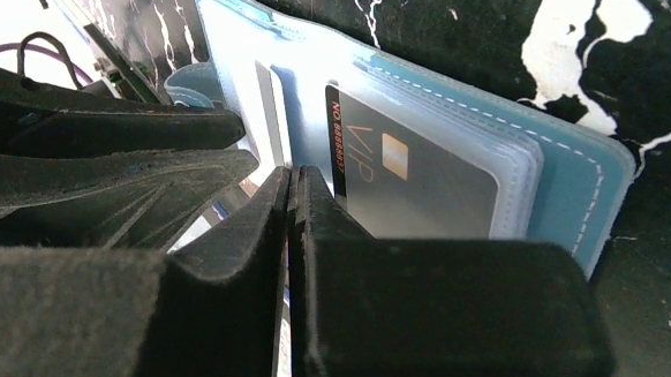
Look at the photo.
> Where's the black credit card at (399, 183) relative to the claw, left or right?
right
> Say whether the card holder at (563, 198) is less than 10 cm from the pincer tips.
yes
